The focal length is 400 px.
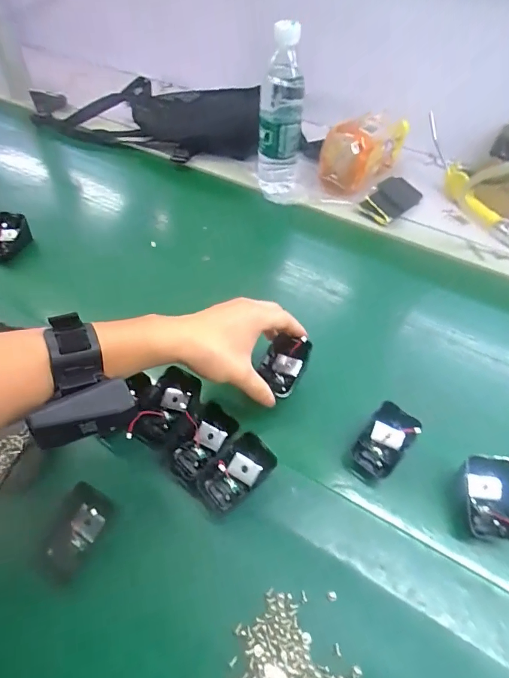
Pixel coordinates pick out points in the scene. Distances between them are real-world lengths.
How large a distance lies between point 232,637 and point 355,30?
2.588 ft

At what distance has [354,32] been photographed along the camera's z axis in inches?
24.10

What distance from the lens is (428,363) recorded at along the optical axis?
1.647 feet

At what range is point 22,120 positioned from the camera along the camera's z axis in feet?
2.604

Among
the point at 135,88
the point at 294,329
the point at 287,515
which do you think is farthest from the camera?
the point at 135,88

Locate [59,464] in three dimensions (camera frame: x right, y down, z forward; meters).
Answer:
(-0.194, 0.125, 0.393)

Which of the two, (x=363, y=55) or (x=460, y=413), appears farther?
(x=363, y=55)

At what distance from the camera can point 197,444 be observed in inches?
15.11

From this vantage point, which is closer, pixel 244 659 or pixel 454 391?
pixel 244 659

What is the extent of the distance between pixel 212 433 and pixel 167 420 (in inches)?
2.00

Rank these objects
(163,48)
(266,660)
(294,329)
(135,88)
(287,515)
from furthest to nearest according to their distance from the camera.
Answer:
1. (135,88)
2. (163,48)
3. (294,329)
4. (287,515)
5. (266,660)

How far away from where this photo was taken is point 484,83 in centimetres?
76.5

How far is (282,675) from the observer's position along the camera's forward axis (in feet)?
0.962

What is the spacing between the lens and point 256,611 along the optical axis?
1.040ft

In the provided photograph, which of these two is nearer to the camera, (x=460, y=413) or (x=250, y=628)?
(x=250, y=628)

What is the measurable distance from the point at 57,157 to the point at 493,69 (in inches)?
34.08

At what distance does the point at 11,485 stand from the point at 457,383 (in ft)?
1.639

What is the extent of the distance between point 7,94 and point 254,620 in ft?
3.694

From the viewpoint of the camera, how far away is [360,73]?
0.693 meters

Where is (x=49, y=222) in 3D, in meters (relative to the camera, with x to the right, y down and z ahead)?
(-0.520, -0.295, 1.002)

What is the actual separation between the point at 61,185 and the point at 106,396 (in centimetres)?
78.1

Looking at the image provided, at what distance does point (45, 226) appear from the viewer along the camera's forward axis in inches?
39.98

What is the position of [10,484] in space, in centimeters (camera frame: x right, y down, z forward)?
(-23.6, 14.1, 38.2)
